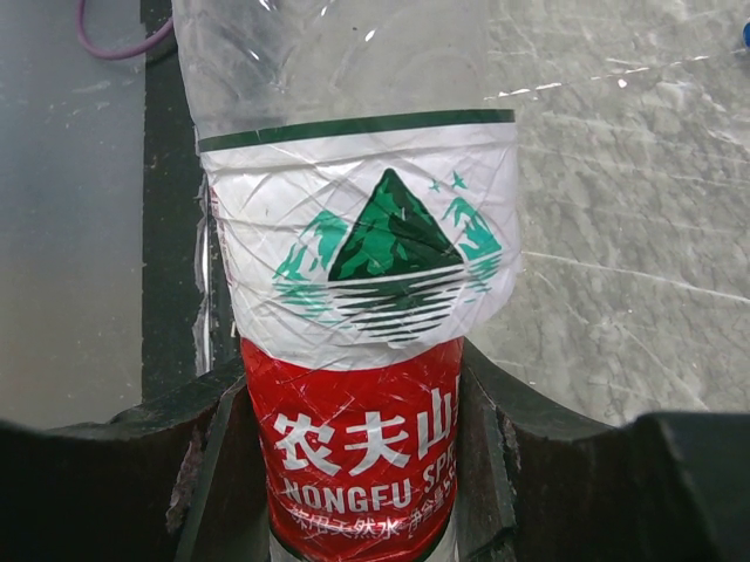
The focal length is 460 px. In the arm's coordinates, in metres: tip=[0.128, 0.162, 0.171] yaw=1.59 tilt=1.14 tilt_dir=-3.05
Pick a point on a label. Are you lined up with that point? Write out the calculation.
Label: at (368, 231)
Spot straight below the gripper: (367, 335)
Gap right in the image ≈ 0.016 m
Gap up in the image ≈ 0.005 m
Image right, in the arm's axes = (cos(yaw), sin(yaw)) = (cos(1.59), sin(1.59)) = (-0.019, 1.000)
Image up, in the arm's axes = (-sin(yaw), cos(yaw)) = (-1.000, -0.019)
Move = gap right × image right + gap up × image up = 0.016 × (-0.019, 1.000) + 0.005 × (-1.000, -0.019) = (-0.005, 0.016) m
Goal = tip + move = (0.128, 0.162) + (-0.005, 0.016) = (0.123, 0.178) m
Length of the move = √((-0.005)² + 0.016²) = 0.017 m
Lined up (within 0.02 m)? 0.017 < 0.02, so yes
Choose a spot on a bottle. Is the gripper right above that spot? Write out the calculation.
Bottle: at (358, 163)
Spot straight below the gripper: (367, 335)
Gap right in the image ≈ 0.015 m
Gap up in the image ≈ 0.013 m
Image right, in the arm's axes = (cos(yaw), sin(yaw)) = (cos(1.59), sin(1.59)) = (-0.019, 1.000)
Image up, in the arm's axes = (-sin(yaw), cos(yaw)) = (-1.000, -0.019)
Move = gap right × image right + gap up × image up = 0.015 × (-0.019, 1.000) + 0.013 × (-1.000, -0.019) = (-0.013, 0.015) m
Goal = tip + move = (0.128, 0.162) + (-0.013, 0.015) = (0.115, 0.177) m
Length of the move = √((-0.013)² + 0.015²) = 0.01985 m
Lined up (within 0.02 m)? 0.01985 < 0.02, so yes
